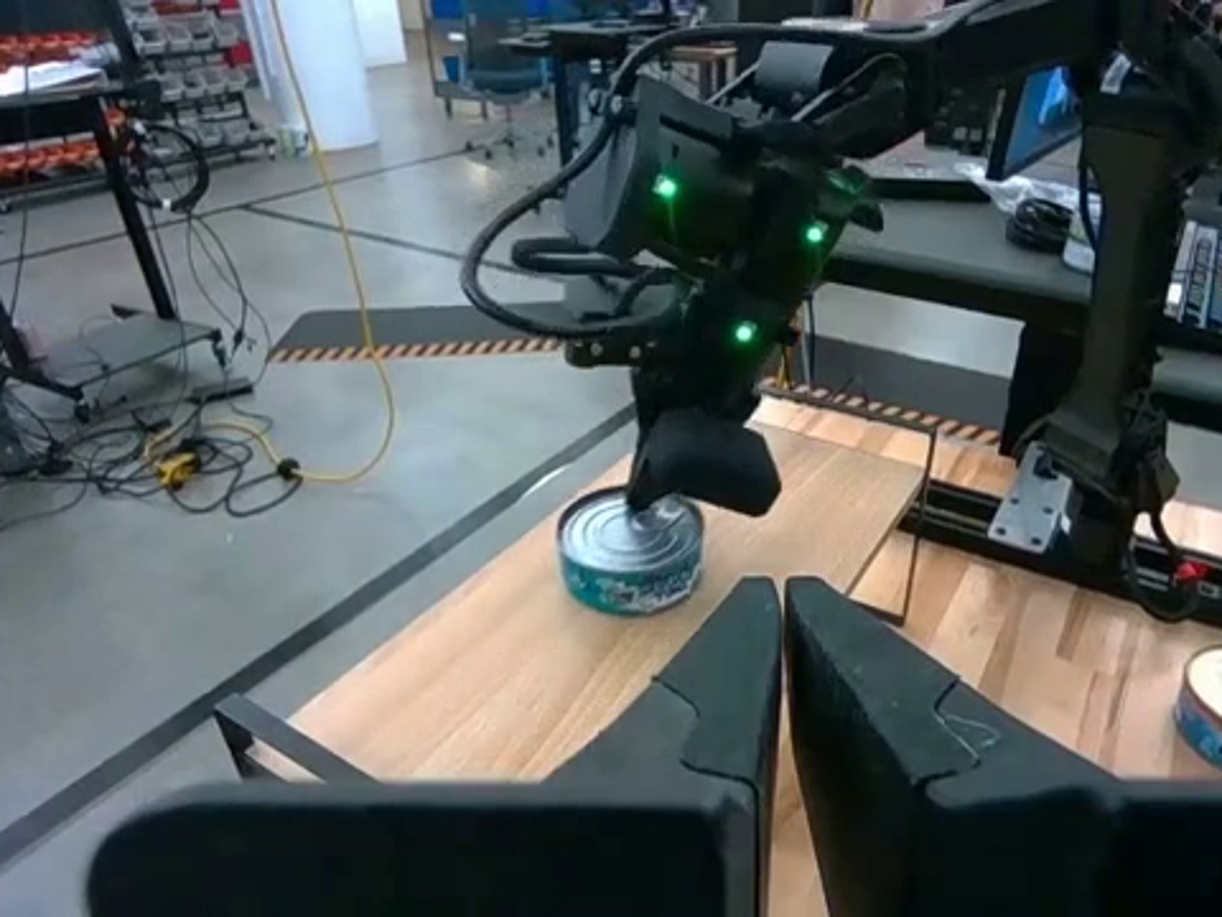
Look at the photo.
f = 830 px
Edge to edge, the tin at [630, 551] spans 80mm.
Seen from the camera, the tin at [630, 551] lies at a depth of 456mm.
